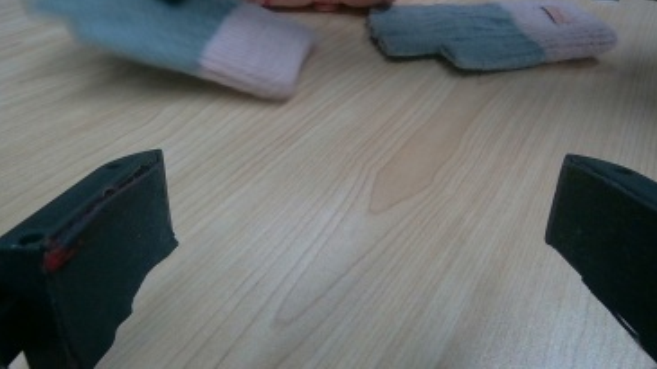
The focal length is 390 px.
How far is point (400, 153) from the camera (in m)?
0.19
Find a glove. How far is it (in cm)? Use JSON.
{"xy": [512, 35], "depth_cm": 27.0}
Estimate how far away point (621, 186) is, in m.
0.07
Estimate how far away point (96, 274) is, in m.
0.07
